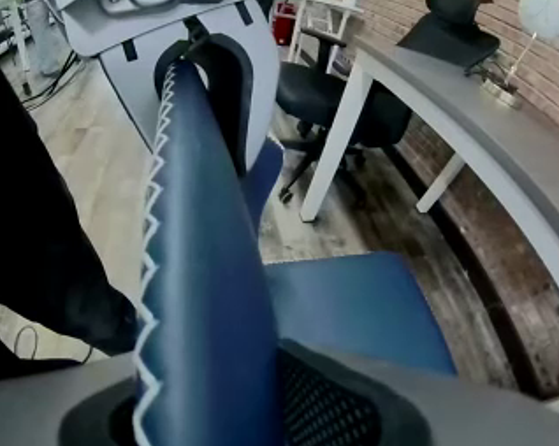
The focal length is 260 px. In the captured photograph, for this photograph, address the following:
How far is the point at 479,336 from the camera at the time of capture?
974mm

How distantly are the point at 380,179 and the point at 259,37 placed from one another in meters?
1.486

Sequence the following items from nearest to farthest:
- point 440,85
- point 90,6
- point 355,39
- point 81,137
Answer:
point 90,6 < point 440,85 < point 355,39 < point 81,137

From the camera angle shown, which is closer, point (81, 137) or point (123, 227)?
point (123, 227)

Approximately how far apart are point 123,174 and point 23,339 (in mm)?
814

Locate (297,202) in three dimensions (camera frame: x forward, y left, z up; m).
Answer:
(1.233, -0.087, 0.094)

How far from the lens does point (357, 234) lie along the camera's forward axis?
1.186 metres

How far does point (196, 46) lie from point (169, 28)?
32 mm

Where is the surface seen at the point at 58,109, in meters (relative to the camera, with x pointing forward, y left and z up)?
(1.330, 1.480, 0.765)

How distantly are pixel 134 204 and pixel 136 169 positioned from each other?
232mm

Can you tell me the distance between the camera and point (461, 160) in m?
1.108

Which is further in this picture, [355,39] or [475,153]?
[355,39]

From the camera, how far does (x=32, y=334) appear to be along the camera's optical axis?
610 millimetres

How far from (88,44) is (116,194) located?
3.679ft

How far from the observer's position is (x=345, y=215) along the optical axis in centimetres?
124.6

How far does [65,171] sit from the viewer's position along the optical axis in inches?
40.66

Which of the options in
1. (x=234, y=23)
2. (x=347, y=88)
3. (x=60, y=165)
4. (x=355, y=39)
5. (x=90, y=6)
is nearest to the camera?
(x=90, y=6)

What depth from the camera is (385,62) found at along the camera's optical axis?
0.544 metres

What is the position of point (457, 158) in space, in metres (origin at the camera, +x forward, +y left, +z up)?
(1.114, -0.841, 0.288)

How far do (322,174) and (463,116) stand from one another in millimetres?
616

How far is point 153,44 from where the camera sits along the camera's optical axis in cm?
11.1

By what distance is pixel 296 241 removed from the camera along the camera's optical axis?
1093 mm

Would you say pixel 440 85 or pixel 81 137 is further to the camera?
pixel 81 137
